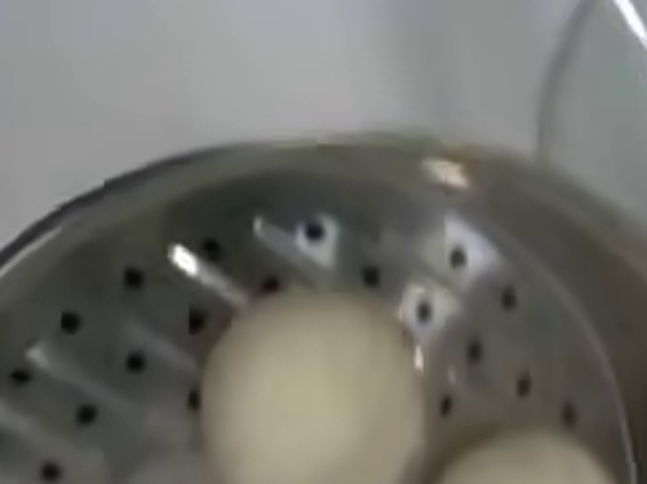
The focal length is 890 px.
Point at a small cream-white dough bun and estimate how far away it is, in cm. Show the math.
Location: (312, 381)
Edges: (204, 417), (422, 404)
Size in pixels = sqrt((422 - 204)^2 + (417 - 404)^2) = 218 px
Real size ≈ 7.1 cm
Depth = focal length * real size / size in pixels = 890 * 7.1 / 218 = 29.0 cm
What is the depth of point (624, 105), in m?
0.486
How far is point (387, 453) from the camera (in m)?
0.281
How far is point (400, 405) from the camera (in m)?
0.282
